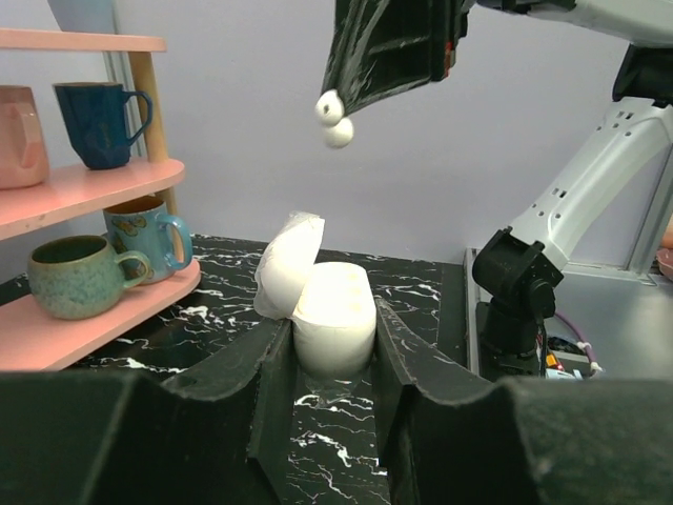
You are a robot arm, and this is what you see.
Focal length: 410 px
Judging from the image, how far is pixel [506, 175] from pixel [233, 51] (cm)? Answer in JSON.
Answer:
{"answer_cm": 54.6}
Report the depth value at pixel [432, 384]. (in cm) Answer in JSON.
Answer:
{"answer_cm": 7.4}
From the camera's viewpoint, is pixel [425, 168] closer in than pixel [410, 36]? Answer in JSON.
Answer:
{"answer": false}
